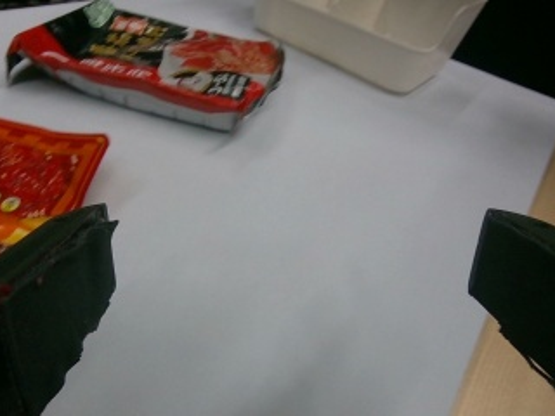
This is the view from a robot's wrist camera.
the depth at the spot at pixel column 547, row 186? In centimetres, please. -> About 34.2 centimetres.
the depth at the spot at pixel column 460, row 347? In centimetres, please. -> About 19.4 centimetres.
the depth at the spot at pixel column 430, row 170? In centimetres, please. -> About 31.0 centimetres.
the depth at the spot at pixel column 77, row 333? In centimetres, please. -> About 7.0 centimetres.
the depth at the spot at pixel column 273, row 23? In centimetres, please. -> About 44.0 centimetres.
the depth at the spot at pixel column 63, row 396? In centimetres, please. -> About 13.8 centimetres.
